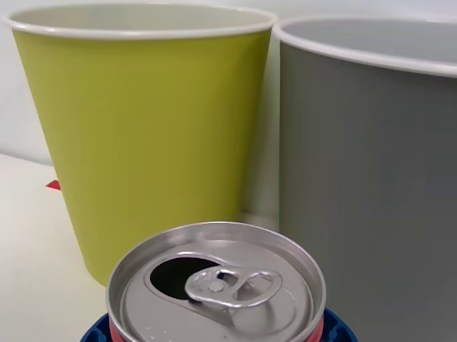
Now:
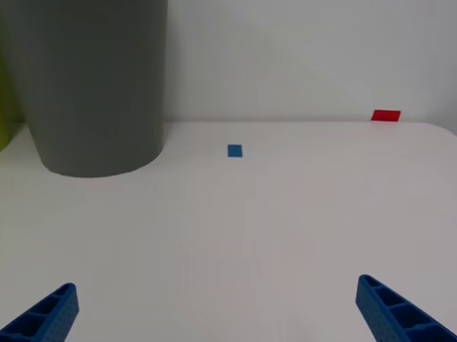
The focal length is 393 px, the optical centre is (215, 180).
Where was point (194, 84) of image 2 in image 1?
out of view
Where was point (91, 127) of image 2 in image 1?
[402, 323]
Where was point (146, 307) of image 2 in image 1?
out of view
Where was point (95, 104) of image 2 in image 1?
[426, 298]
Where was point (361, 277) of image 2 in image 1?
out of view
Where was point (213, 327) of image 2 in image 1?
out of view
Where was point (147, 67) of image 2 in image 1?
out of view
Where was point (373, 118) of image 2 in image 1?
out of view
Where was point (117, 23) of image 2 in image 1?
out of view
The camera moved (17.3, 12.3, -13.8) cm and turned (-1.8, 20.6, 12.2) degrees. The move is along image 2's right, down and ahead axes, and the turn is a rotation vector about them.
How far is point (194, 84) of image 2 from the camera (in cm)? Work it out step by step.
In image 1: out of view, so can't triangulate
Depth by eye ~ 58.7 cm
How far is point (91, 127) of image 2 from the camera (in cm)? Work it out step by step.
In image 1: (402, 323)
Lens distortion: small
Corrected for the turn = (402, 323) rotated by (1.8, -20.6, -12.2) degrees = (269, 271)
Disparity in x = 269 - 91 = 178 px
Pixels from centre = 269 - 215 = 54 px
Depth = (focal length * move right - pixels from centre * move ahead) / disparity = (393 * 17.3 - 54 * (-13.8)) / 178 = (6798.9 - (-745.2)) / 178 = 7544.1 / 178 = 42.4 cm
